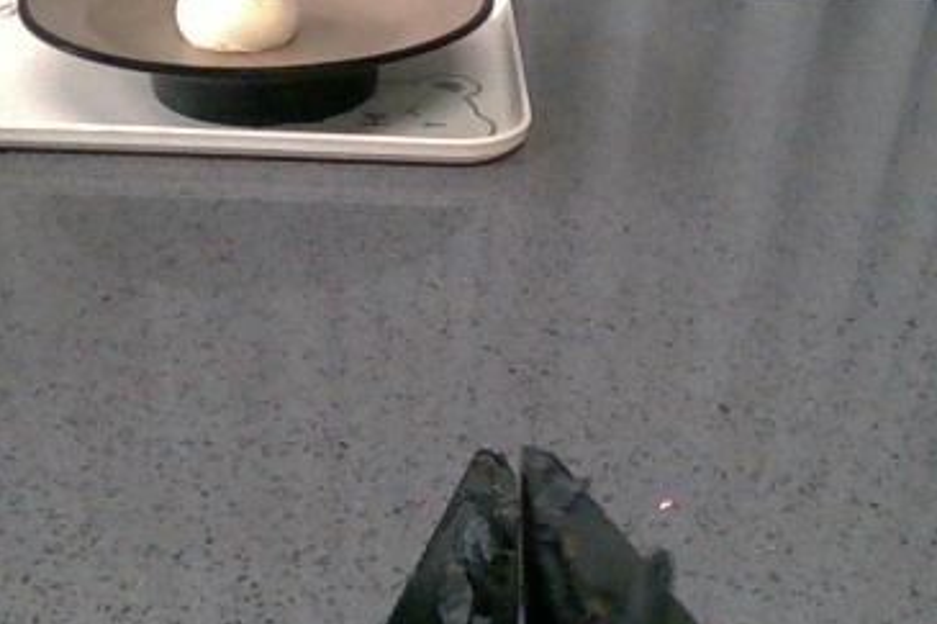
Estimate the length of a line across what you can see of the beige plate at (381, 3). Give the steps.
Physical span: about 21.7 cm
Edge pixels: (19, 5), (491, 5)
Apparent span = 491 - 19 = 472 px
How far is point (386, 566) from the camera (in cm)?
24.9
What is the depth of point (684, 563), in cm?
25.2
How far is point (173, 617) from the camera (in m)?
0.235
